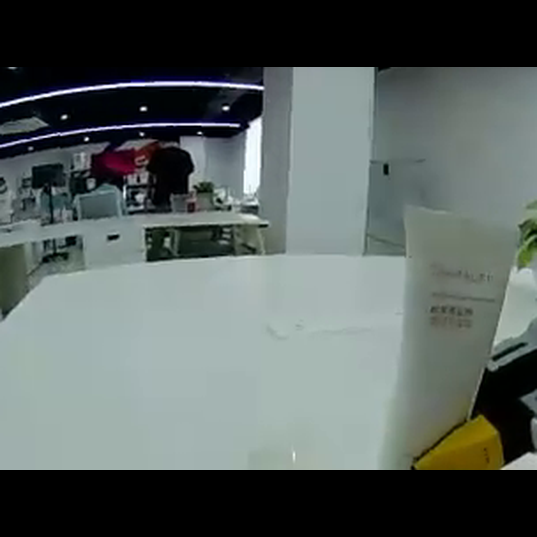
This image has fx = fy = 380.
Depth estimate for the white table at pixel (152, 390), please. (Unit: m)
0.34 m.
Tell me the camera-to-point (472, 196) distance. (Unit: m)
2.42 m.
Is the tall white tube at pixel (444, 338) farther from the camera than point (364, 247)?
No.
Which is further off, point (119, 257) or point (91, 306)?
Point (119, 257).
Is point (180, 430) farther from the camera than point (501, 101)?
No.
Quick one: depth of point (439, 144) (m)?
2.70 m.
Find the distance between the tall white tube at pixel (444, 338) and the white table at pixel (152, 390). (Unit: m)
0.29 m.
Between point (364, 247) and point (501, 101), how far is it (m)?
1.63 m.
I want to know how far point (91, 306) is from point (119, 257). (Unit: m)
1.59 m.
